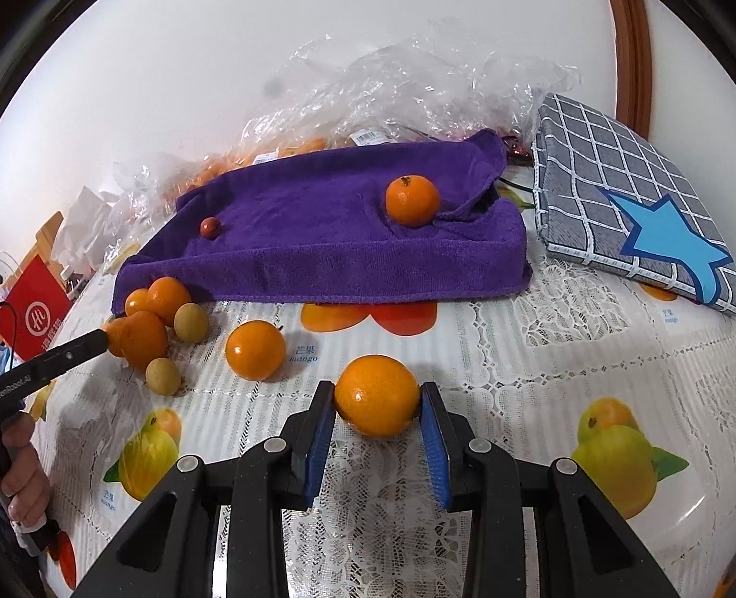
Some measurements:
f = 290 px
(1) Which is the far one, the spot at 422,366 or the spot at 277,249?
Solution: the spot at 277,249
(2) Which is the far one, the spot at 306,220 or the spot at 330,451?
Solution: the spot at 306,220
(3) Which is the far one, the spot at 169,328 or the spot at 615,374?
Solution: the spot at 169,328
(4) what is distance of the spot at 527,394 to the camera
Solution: 12.0 cm
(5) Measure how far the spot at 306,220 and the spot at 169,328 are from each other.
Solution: 15.5 cm
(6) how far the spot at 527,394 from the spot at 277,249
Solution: 16.0 cm
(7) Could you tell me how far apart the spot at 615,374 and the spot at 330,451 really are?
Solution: 15.3 cm
